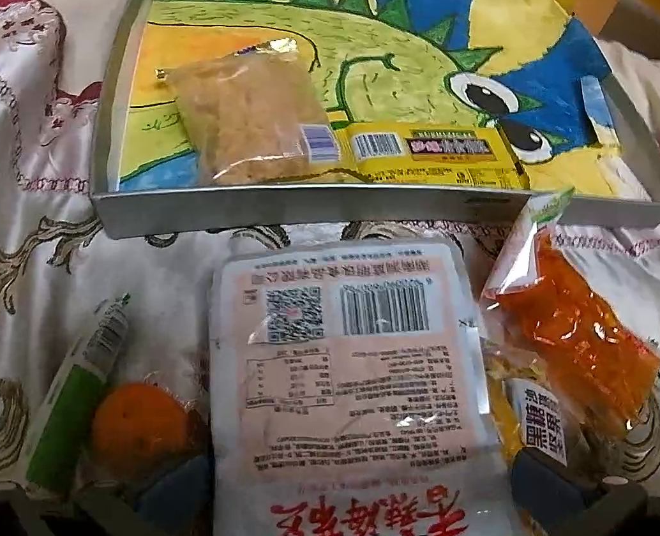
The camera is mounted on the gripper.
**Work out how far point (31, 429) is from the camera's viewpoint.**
Roughly 130 mm from the viewpoint.

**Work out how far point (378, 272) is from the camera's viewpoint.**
Roughly 177 mm from the viewpoint.

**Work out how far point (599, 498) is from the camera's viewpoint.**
Roughly 82 mm from the viewpoint.

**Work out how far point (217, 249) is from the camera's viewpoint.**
Roughly 212 mm from the viewpoint.

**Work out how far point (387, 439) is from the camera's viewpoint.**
Roughly 143 mm from the viewpoint.

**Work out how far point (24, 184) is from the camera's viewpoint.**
Roughly 209 mm from the viewpoint.

